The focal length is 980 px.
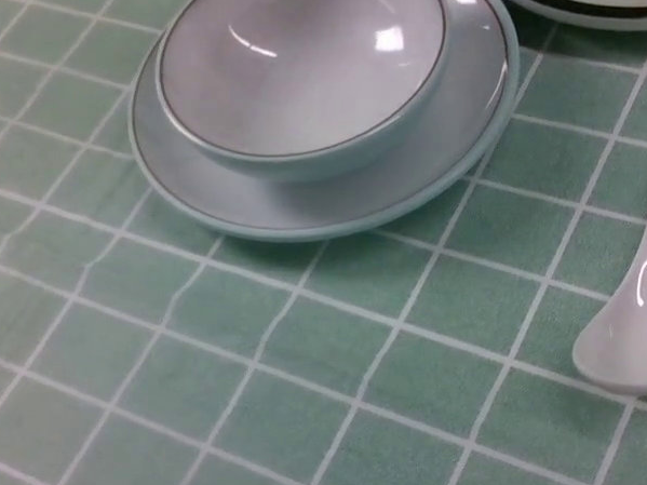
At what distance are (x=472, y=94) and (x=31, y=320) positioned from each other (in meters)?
0.219

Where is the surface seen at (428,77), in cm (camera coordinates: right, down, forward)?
(4.3, -6.7, 40.5)

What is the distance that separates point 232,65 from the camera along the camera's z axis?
445 millimetres

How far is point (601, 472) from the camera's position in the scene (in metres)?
0.343

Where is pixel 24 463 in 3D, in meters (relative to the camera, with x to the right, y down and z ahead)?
(-0.121, 0.090, 0.399)

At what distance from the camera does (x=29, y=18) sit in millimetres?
564

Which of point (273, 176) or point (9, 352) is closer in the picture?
point (273, 176)

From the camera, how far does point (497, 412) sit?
0.365 m

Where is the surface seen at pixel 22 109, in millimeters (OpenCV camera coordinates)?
(-155, -68, 523)

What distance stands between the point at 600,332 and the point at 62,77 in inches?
12.50

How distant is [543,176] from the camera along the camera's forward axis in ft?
1.394

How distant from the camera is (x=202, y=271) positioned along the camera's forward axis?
43.6cm

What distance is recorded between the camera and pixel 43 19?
56.1cm

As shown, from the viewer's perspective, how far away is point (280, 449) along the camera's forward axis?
1.235ft

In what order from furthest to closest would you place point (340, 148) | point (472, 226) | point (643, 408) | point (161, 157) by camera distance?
point (161, 157) > point (472, 226) > point (340, 148) > point (643, 408)

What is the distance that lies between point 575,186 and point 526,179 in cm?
2.1

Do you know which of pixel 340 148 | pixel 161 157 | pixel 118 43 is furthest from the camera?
pixel 118 43

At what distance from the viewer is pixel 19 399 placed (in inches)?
16.46

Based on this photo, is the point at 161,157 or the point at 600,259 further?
the point at 161,157

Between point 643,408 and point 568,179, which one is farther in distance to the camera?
point 568,179

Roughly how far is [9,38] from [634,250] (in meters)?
0.359

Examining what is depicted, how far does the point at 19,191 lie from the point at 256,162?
15.0cm

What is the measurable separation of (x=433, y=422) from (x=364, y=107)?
13.3cm
